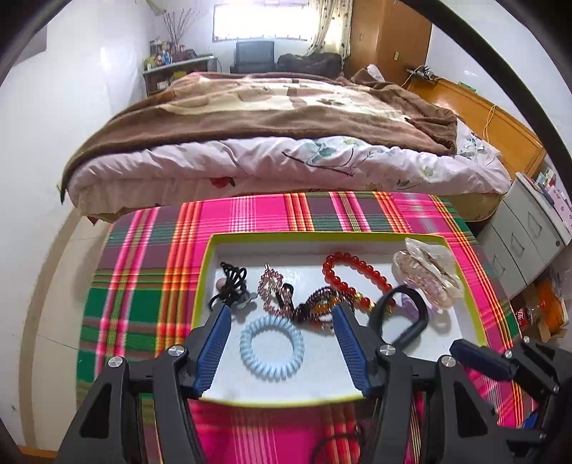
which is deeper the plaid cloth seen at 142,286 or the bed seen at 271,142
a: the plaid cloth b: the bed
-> b
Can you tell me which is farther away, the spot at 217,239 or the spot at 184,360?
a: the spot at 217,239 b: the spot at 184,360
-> a
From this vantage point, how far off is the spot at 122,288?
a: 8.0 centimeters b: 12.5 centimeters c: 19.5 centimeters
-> c
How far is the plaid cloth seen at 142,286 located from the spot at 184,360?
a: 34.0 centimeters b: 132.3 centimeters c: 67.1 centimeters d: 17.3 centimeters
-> d
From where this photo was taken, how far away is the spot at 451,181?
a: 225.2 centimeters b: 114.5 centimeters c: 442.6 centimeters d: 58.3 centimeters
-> d
